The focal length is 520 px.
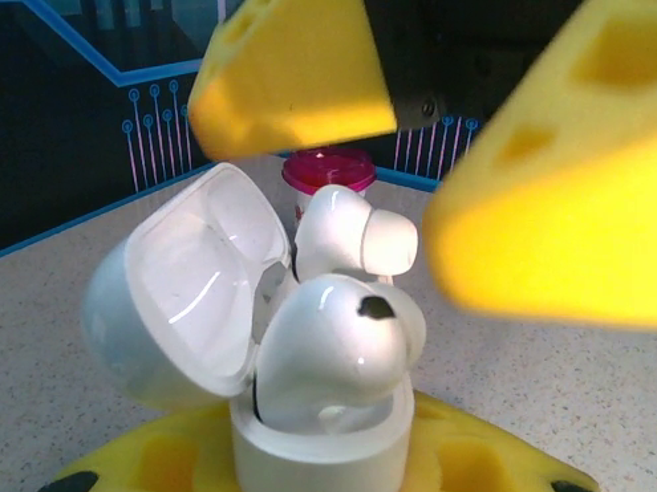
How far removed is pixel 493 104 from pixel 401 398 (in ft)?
0.342

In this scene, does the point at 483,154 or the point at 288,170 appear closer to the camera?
the point at 483,154

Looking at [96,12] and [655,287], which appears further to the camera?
[96,12]

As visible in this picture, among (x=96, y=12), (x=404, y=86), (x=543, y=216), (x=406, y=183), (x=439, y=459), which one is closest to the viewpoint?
(x=543, y=216)

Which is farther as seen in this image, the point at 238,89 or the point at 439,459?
the point at 238,89

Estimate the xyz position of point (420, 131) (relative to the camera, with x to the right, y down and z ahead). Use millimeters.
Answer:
(141, -176, 795)

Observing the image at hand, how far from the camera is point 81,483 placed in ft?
0.224

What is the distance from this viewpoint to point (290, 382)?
62mm

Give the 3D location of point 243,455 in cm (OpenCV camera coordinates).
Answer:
(-1.1, 2.6, 6.5)

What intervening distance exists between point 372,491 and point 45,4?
64.8cm

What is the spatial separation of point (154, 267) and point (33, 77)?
60.9 cm

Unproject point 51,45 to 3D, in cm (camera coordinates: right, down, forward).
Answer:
(-31.3, -22.6, 56.5)

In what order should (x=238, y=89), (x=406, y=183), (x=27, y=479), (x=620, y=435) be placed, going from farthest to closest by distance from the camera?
1. (x=406, y=183)
2. (x=620, y=435)
3. (x=27, y=479)
4. (x=238, y=89)

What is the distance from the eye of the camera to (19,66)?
541 mm

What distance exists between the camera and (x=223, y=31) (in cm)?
13.4

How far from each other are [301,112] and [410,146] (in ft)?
2.312

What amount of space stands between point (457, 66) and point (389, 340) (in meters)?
0.113

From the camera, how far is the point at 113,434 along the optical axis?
0.347m

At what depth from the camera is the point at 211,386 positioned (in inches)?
2.54

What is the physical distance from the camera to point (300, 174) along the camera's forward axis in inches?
19.81

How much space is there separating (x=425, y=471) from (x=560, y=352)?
0.420 meters

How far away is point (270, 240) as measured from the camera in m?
0.093

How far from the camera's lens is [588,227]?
2.00 inches
